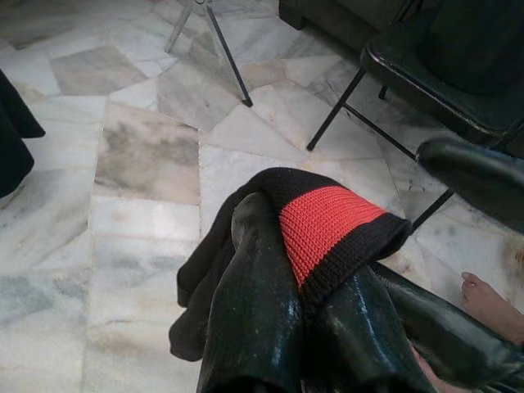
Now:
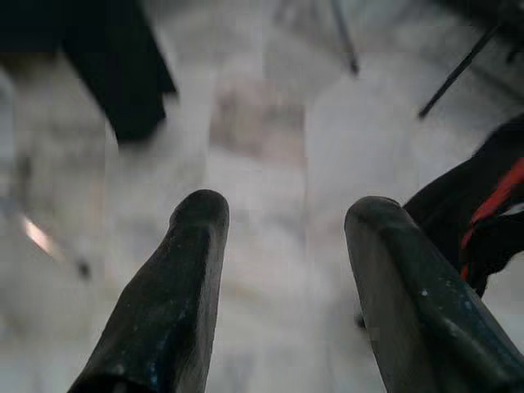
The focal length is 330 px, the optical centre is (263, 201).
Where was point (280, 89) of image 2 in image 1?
[173, 124]
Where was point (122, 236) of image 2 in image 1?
out of view
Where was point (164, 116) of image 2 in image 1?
[33, 163]
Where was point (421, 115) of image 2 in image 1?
[309, 148]
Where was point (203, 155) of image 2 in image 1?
[88, 200]
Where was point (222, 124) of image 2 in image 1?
[110, 163]
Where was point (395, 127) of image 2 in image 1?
[286, 160]
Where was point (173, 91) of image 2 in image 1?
[42, 134]
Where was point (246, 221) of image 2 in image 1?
[137, 269]
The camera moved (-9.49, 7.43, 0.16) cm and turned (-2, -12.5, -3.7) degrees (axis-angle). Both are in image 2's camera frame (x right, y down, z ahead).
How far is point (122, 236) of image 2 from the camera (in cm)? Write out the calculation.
Match in image 1: out of view, so can't triangulate
Depth by eye ≈ 87.0 cm
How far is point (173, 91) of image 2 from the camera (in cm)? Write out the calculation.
Match in image 1: (42, 134)
Lens distortion: small
Corrected for the turn = (42, 134) rotated by (2, 12.5, 3.7) degrees = (137, 119)
Disparity in x = 137 − 173 = -36 px
Pixels from centre = 137 − 263 = -126 px
Depth = (focal length × move right − pixels from centre × move ahead) / disparity = (330 × (-9.49) − (-126) × 0.16) / (-36) = (-3131.7 − (-20.16)) / (-36) = -3111.54 / (-36) = 86.4 cm
